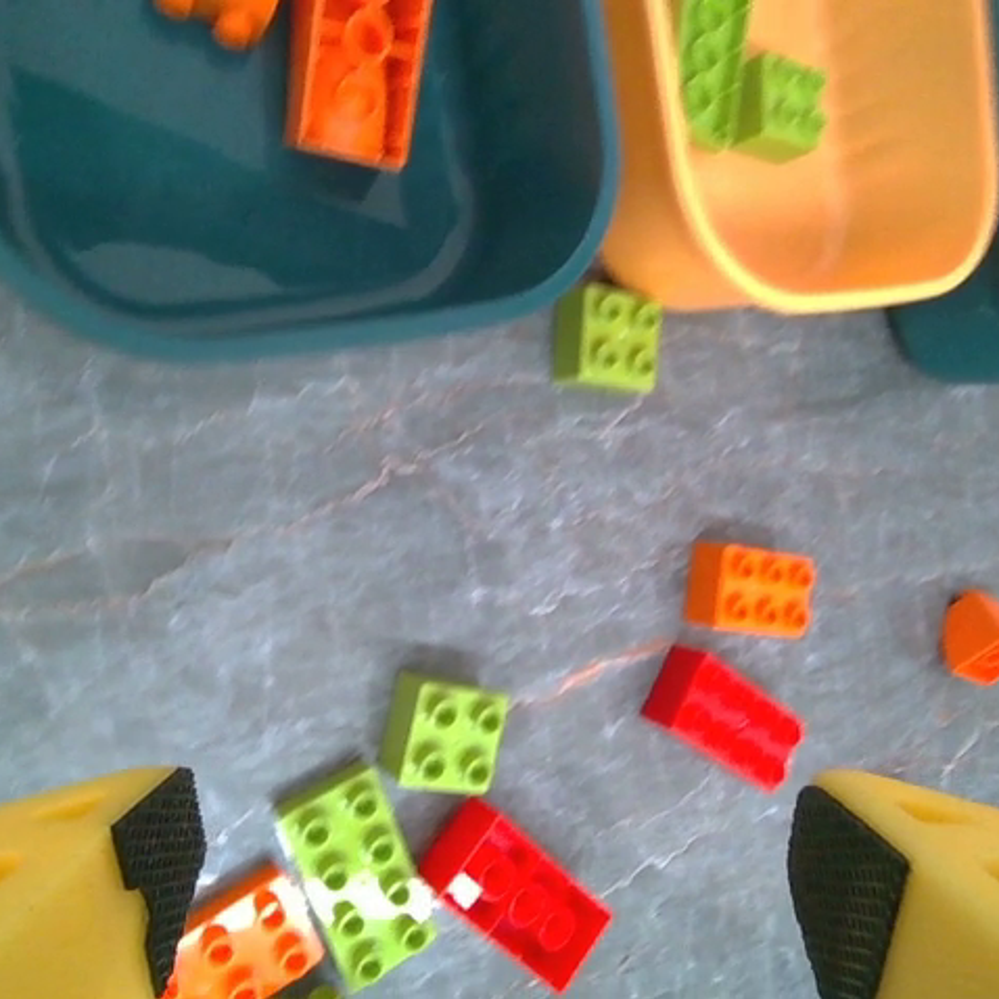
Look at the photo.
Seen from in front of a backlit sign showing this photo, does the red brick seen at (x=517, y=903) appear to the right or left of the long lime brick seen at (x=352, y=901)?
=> right
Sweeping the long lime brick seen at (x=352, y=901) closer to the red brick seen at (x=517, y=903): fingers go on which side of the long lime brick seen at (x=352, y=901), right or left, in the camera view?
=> left
